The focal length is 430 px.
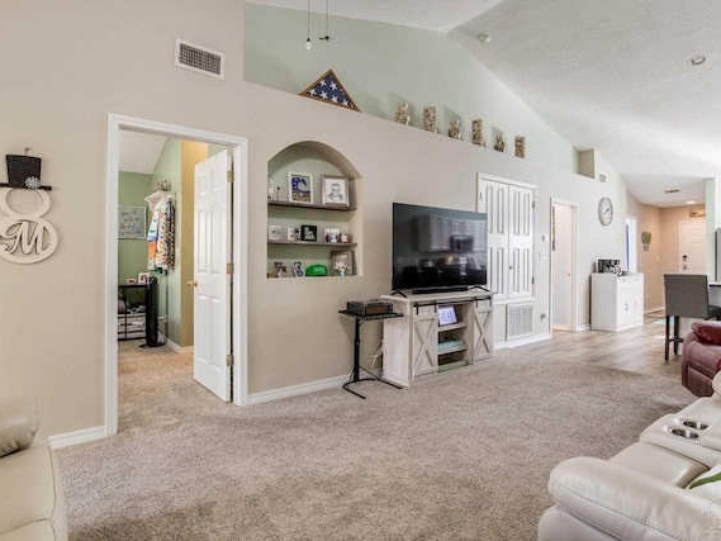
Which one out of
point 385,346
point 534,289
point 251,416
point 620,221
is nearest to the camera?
point 251,416

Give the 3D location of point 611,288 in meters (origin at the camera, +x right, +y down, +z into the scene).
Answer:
(3.98, 0.28, 6.79)

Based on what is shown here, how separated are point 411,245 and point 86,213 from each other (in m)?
2.54

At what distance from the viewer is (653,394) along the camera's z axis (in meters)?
3.51

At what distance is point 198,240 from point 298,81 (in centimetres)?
173

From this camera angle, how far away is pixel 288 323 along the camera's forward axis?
3.57 meters

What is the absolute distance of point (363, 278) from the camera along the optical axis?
4020 mm

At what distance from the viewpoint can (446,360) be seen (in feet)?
14.6

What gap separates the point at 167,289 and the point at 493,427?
458cm

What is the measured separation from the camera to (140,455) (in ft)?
8.10

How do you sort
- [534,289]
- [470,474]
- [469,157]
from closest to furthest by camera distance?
[470,474], [469,157], [534,289]

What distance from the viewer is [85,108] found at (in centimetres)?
267

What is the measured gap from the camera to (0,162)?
7.96 feet

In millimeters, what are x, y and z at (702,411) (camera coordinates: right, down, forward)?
(1455, 598, 1812)

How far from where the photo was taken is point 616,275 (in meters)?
6.78

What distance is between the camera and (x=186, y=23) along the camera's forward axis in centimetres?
301

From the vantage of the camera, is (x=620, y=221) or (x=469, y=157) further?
(x=620, y=221)

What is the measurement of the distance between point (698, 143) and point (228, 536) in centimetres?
737

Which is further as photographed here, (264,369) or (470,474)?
(264,369)

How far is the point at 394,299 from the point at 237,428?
1703mm

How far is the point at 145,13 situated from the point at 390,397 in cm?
323

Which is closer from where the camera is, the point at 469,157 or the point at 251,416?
the point at 251,416

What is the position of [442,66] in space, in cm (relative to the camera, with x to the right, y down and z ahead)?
(98, -241, 510)
